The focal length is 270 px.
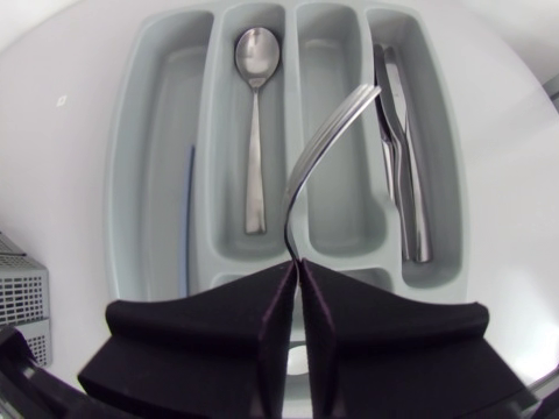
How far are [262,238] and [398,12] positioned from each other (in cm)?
25.1

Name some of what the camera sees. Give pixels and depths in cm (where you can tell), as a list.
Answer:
- spoon (255,175): 22.1 cm
- utensil (324,147)

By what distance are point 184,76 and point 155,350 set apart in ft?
0.89

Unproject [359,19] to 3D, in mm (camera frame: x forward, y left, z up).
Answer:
(182, -67, 169)

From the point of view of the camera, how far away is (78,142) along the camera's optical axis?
0.792 ft

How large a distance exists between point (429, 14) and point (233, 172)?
1.132ft

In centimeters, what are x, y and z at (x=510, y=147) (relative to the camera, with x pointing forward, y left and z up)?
(22.2, -27.6, 7.2)

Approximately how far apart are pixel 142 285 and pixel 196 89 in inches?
7.64

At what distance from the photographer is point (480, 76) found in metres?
0.24

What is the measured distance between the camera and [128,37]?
260 mm

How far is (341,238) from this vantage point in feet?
0.70

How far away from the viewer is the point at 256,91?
23.0cm

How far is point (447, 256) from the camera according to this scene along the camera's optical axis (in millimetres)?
177

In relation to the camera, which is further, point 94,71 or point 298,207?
point 94,71

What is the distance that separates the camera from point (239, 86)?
0.770 feet

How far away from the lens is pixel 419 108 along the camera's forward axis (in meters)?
0.21

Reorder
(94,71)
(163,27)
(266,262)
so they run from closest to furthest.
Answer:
(266,262)
(163,27)
(94,71)

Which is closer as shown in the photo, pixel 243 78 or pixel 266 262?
pixel 266 262
